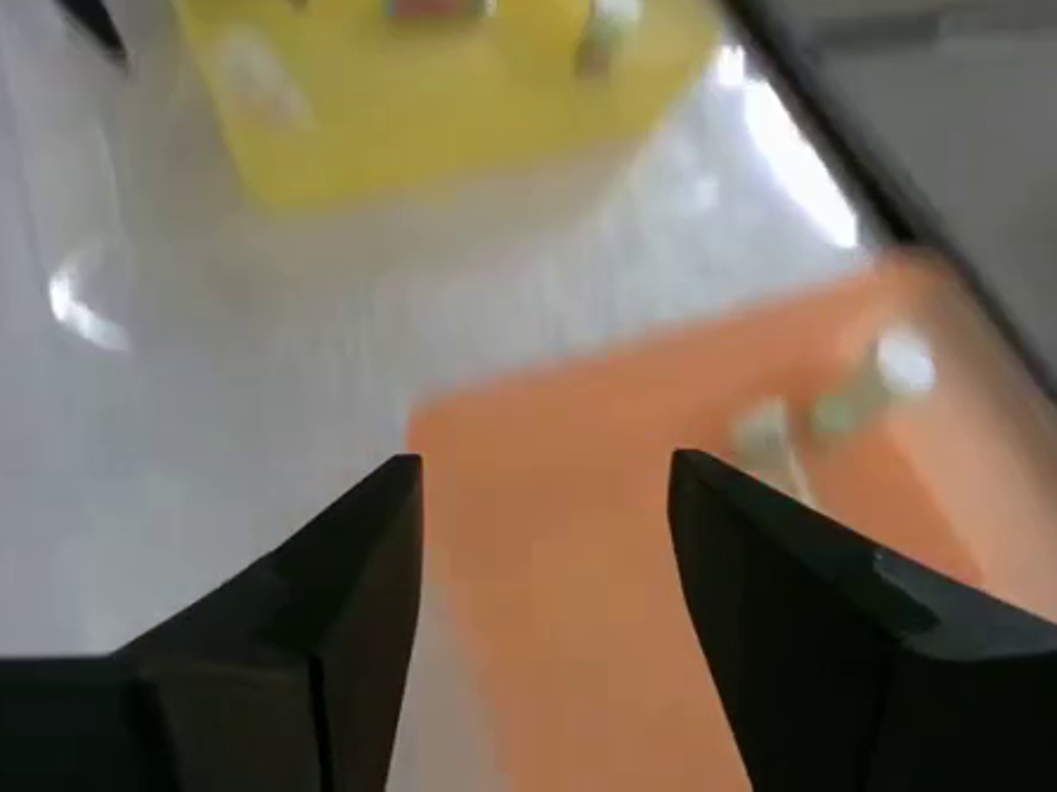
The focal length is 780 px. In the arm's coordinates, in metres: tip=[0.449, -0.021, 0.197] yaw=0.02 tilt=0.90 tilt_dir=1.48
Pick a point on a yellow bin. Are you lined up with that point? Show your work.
Yellow bin: at (322, 55)
Where the gripper would land if it went straight down: (441, 693)
Error right in the picture ≈ -0.078 m
Error up in the picture ≈ 0.318 m
Picture right, in the arm's axes = (cos(yaw), sin(yaw)) = (cos(0.02), sin(0.02)) = (1.000, 0.020)
Picture up, in the arm's axes = (-sin(yaw), cos(yaw)) = (-0.020, 1.000)
Move = error right × picture right + error up × picture up = -0.078 × (1.000, 0.020) + 0.318 × (-0.020, 1.000) = (-0.084, 0.316) m
New position = tip + move = (0.449, -0.021) + (-0.084, 0.316) = (0.365, 0.295) m
Length of the move = √((-0.084)² + 0.316²) = 0.327 m
Lined up (within 0.02 m)? 0.327 ≥ 0.02, so no
